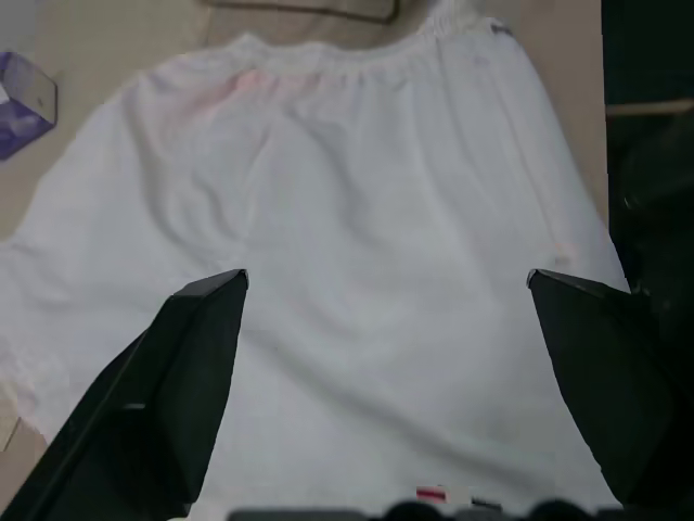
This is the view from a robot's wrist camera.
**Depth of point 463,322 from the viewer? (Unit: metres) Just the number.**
0.238

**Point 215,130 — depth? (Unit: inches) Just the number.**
15.3

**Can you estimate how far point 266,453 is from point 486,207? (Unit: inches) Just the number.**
7.8

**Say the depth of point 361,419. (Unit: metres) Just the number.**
0.235

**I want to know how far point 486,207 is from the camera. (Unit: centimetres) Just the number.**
26.1

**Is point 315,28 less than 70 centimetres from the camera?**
yes

